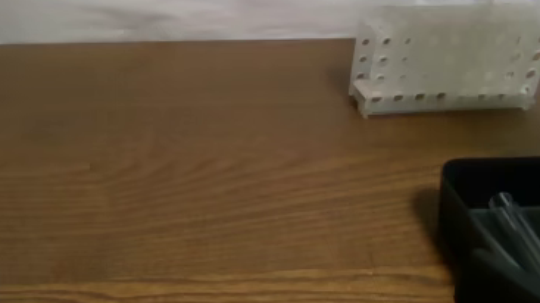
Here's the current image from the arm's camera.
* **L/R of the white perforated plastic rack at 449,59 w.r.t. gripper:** right
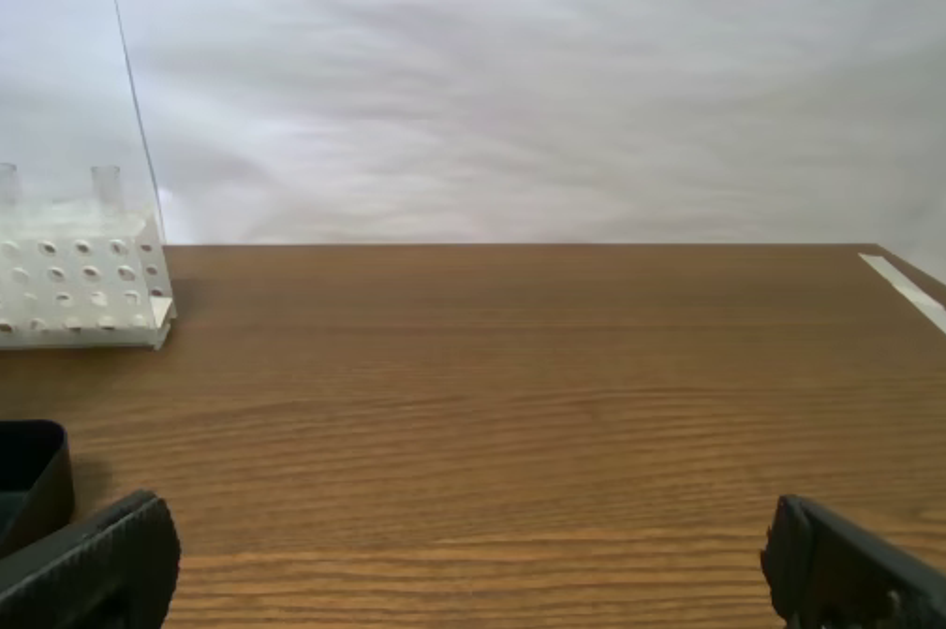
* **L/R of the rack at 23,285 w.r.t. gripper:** left
